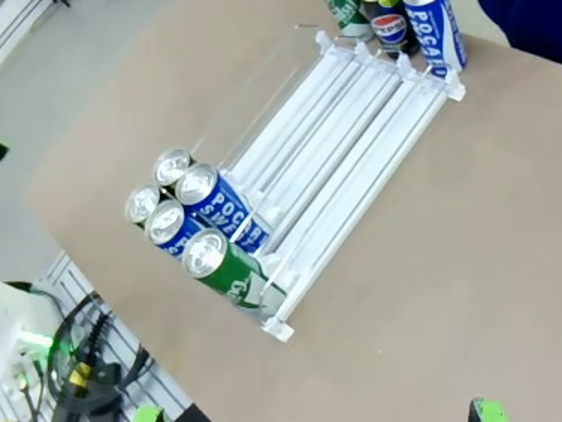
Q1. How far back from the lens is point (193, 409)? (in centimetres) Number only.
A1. 77

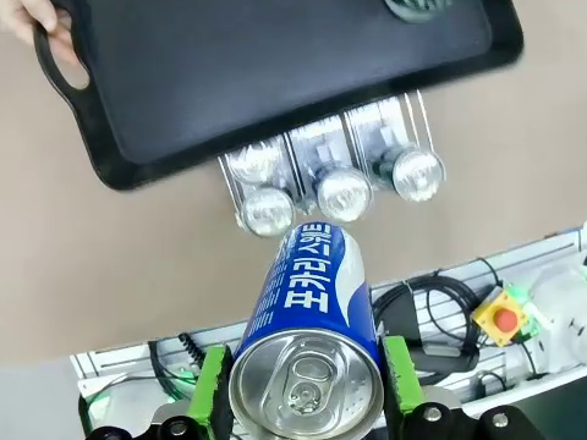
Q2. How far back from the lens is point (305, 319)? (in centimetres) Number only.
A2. 13

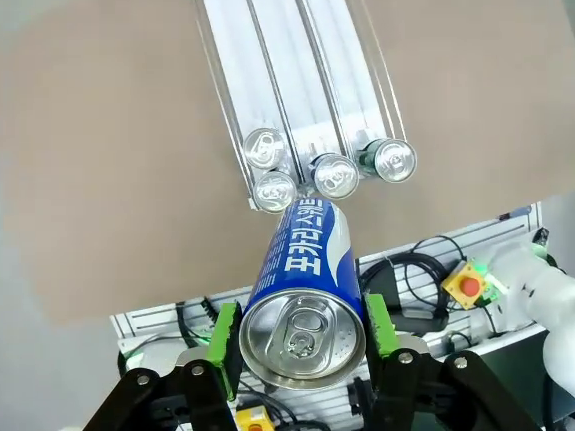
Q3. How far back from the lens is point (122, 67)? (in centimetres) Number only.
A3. 51

